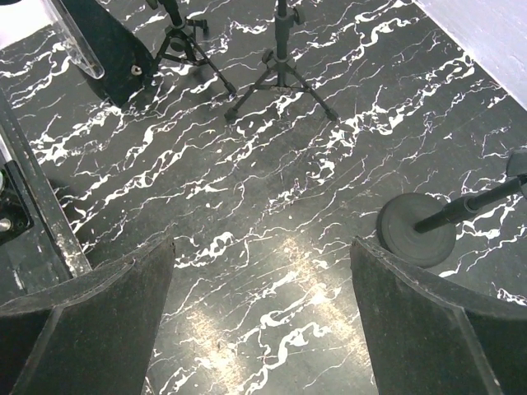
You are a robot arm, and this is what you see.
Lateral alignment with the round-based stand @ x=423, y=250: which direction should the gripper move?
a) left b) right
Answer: b)
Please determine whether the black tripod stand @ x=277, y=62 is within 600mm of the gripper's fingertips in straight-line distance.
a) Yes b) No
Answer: a)
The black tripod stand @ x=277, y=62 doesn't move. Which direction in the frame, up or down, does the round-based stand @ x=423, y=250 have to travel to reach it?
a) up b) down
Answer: a)
